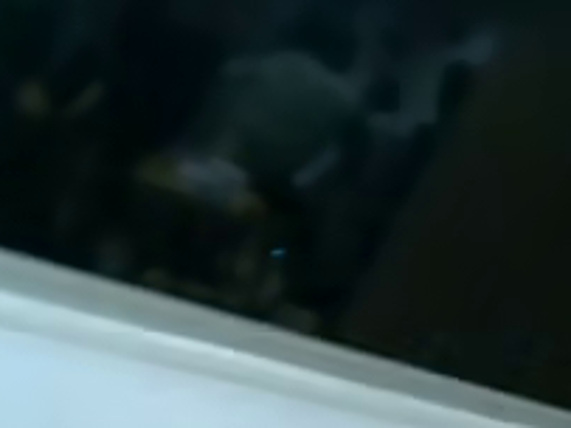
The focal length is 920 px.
| pixel (555, 145) depth (from camera) | 0.770 m. |
| pixel (527, 420) camera depth | 0.753 m. |
| distance camera to pixel (299, 339) | 0.668 m. |
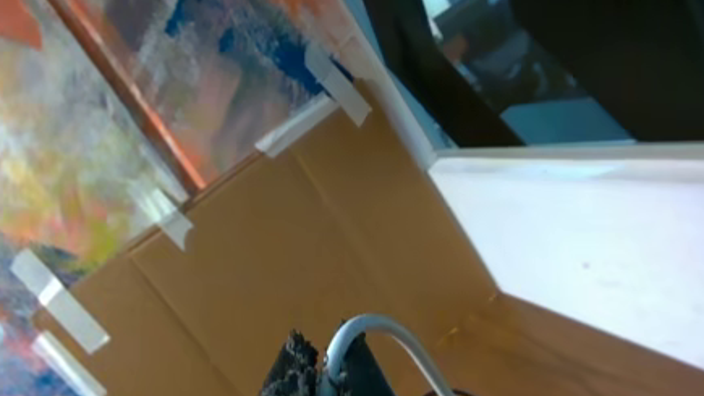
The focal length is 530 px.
| pixel (348, 12) depth (from camera) | 1.128 m. |
| pixel (347, 259) camera depth | 1.152 m. |
| distance camera to pixel (329, 101) | 1.122 m. |
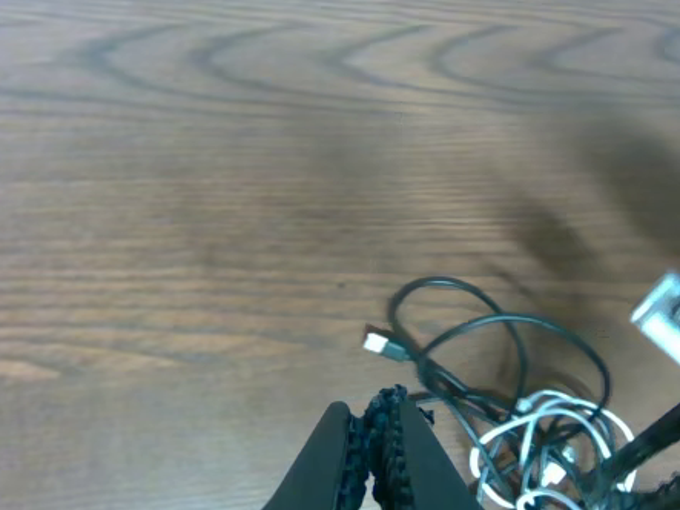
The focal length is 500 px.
| pixel (547, 403) depth (from camera) | 0.340 m. |
| pixel (407, 277) camera depth | 0.376 m. |
| distance camera to pixel (189, 234) | 0.373 m. |
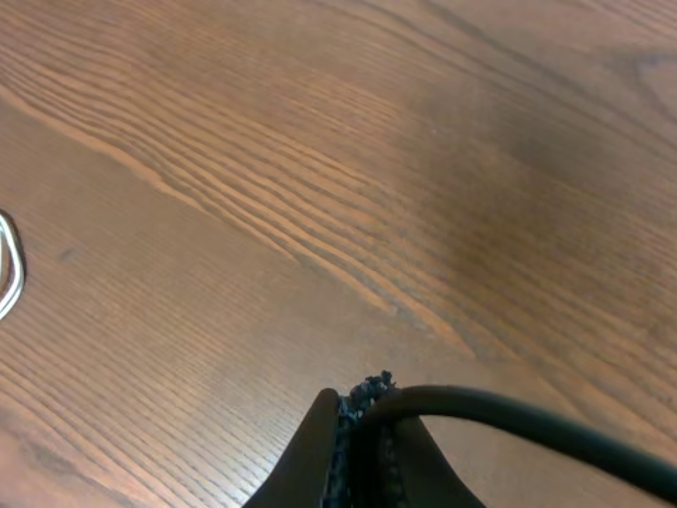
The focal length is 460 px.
| pixel (37, 302) depth (from camera) | 0.343 m. |
| pixel (217, 24) camera depth | 0.387 m. |
| distance camera to pixel (148, 115) | 0.372 m. |
